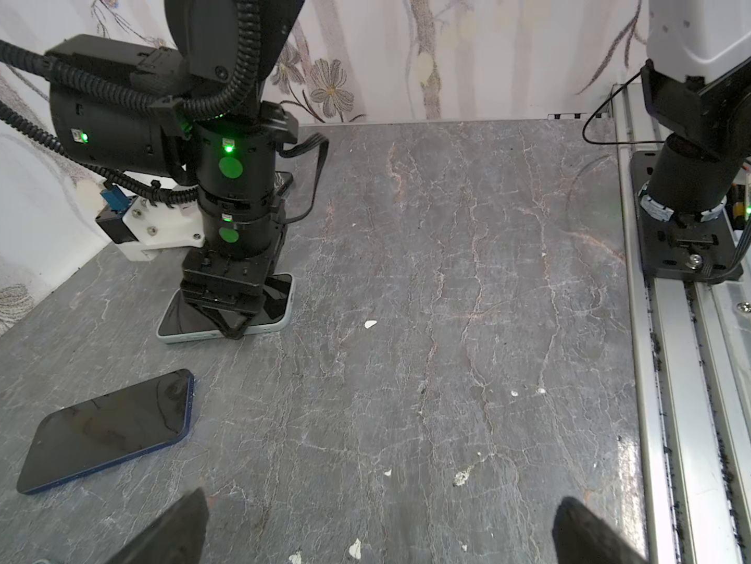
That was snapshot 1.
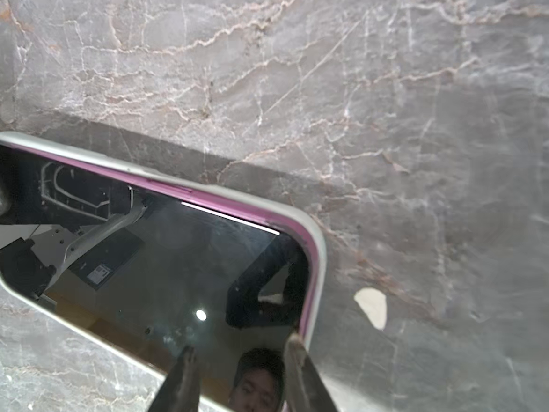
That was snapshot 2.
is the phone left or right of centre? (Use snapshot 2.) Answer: Left
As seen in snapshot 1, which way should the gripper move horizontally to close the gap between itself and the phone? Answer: Left
